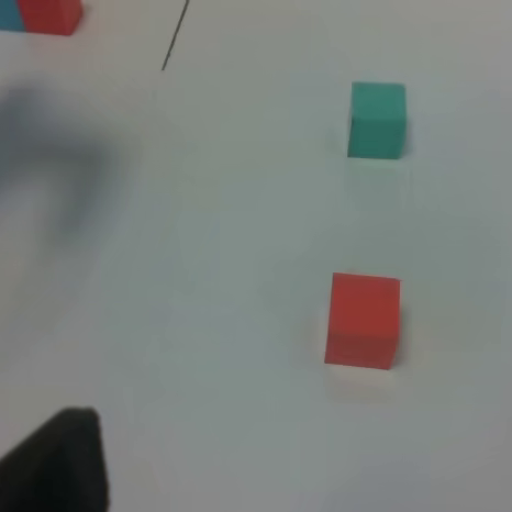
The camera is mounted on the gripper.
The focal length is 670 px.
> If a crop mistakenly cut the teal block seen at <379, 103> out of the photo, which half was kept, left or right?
left
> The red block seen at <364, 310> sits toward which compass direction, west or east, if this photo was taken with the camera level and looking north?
east
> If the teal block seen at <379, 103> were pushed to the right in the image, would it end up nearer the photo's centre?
no
